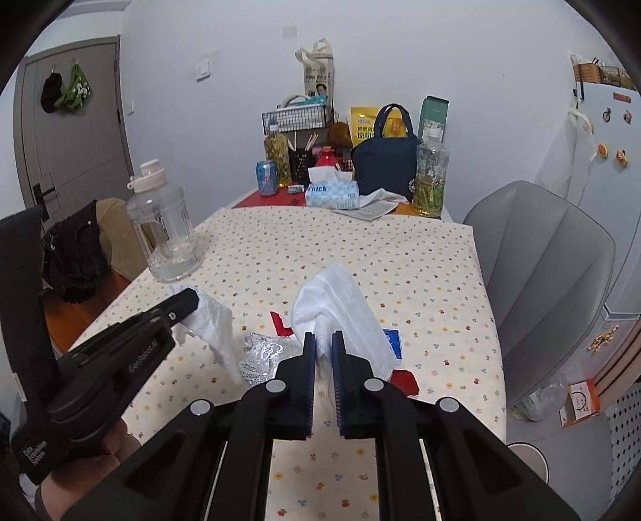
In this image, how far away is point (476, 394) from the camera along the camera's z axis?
0.217m

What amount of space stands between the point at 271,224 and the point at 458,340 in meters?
0.477

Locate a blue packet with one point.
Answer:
[395,343]

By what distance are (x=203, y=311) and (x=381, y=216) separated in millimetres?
492

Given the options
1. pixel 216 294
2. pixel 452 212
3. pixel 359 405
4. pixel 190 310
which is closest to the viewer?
pixel 359 405

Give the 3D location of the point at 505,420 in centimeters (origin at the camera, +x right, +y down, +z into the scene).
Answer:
(21.1, 16.6, 18.2)

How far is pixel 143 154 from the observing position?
46.49 inches

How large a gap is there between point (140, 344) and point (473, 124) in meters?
1.133

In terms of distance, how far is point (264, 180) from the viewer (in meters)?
0.739

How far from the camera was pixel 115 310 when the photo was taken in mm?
348

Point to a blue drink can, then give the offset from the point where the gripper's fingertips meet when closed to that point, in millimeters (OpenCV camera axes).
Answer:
(267, 176), offset (-172, -350, 603)

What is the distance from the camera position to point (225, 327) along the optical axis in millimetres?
198

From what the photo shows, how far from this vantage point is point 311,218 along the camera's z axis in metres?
0.591

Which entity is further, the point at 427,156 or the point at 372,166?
the point at 372,166

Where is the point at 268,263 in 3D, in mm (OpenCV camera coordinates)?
(-96, -22, 451)

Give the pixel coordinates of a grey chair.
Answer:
(549, 281)

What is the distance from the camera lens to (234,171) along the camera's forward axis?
43.70 inches

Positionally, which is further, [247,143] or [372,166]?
[247,143]

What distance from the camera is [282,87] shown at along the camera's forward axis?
0.806 meters

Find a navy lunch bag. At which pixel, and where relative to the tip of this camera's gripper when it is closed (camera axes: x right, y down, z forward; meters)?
[387,160], offset (0.187, -0.357, 0.493)

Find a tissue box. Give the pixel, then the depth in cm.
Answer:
(333, 194), 60.6 cm

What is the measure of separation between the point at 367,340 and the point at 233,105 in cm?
119.9

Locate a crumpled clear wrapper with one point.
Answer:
(265, 357)
